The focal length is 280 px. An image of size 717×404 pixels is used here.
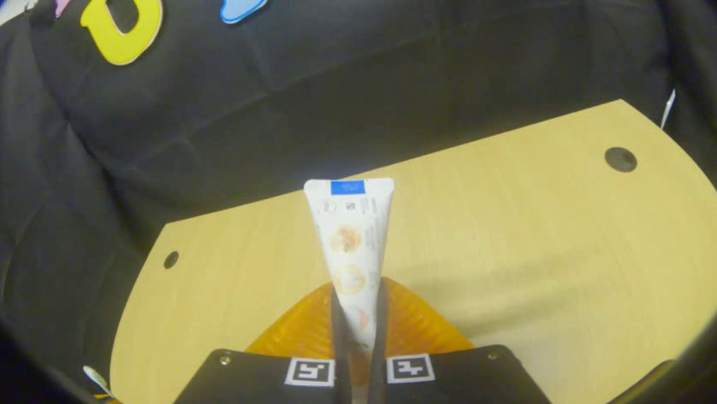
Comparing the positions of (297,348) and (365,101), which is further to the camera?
(365,101)

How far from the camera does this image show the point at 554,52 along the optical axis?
1.097 feet

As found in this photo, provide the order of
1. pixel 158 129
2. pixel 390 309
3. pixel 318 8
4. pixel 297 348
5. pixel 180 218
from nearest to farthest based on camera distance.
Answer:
pixel 297 348
pixel 390 309
pixel 318 8
pixel 158 129
pixel 180 218

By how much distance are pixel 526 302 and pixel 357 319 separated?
193mm

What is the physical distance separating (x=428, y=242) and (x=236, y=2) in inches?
20.79

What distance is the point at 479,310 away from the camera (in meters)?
0.235

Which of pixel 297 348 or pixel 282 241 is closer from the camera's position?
pixel 297 348

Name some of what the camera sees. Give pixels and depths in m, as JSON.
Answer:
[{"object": "tube", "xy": [352, 243], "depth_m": 0.120}]

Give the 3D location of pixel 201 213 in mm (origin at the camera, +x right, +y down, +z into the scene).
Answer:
(-458, 51, 708)

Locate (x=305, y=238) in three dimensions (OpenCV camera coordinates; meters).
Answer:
(-0.079, 0.063, 0.402)

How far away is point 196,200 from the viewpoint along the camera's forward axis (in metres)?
0.670

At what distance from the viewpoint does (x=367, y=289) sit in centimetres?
12.5

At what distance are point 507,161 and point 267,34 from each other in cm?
45.3

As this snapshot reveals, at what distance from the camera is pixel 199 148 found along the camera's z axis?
1.801 ft

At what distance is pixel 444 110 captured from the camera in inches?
17.65

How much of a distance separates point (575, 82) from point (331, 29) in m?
0.488

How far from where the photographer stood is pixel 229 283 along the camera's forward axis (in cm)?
38.1

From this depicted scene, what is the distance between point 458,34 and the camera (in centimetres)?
34.2
